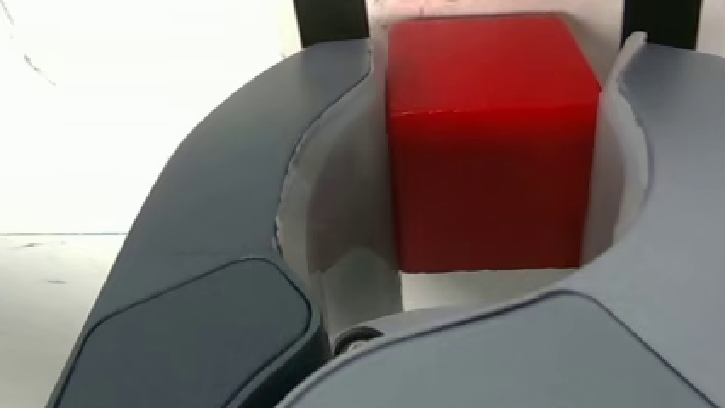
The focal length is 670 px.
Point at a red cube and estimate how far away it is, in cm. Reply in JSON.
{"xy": [492, 94], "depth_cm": 12.2}
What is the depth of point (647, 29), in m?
0.160
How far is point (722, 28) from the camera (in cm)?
15.8
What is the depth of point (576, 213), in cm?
12.6
